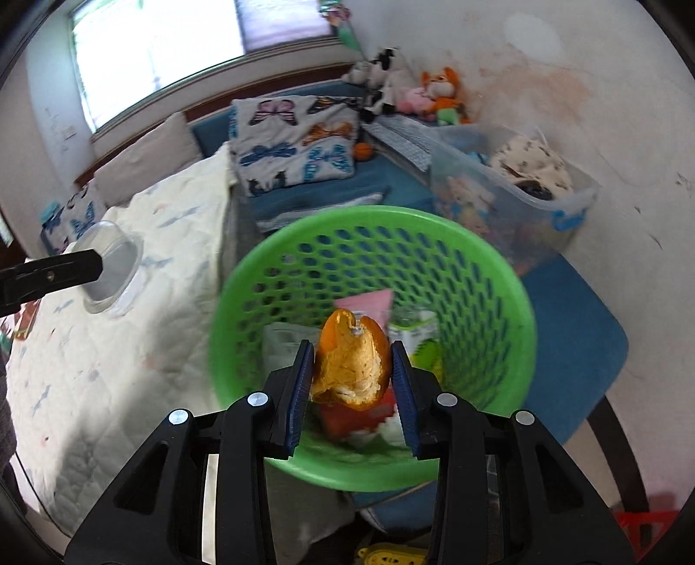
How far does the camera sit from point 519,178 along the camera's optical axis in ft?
1.497

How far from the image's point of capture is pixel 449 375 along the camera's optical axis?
31.8cm

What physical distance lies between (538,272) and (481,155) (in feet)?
1.227

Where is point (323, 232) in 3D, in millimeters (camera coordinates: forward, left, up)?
(294, 29, 53)

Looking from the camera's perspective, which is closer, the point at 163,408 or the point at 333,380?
the point at 333,380

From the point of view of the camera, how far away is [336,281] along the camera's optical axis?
13.59 inches

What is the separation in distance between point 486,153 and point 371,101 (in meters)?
0.627

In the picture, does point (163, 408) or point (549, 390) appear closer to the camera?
point (163, 408)

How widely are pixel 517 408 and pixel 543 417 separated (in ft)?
1.229

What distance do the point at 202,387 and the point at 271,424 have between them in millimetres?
148

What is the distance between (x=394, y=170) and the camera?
1.002 metres

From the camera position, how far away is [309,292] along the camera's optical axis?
0.329 m

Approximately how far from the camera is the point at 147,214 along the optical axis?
1.327ft

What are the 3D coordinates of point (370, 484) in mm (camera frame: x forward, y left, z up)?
(119, -12, -115)

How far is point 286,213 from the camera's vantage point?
0.884 metres

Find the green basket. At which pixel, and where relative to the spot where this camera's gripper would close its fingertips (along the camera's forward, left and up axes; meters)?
[278, 260], offset (0.146, 0.076, 0.057)

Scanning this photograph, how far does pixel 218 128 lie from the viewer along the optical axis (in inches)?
38.96

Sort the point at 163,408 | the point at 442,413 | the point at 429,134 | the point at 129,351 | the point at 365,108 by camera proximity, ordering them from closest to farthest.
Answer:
the point at 442,413
the point at 163,408
the point at 129,351
the point at 429,134
the point at 365,108
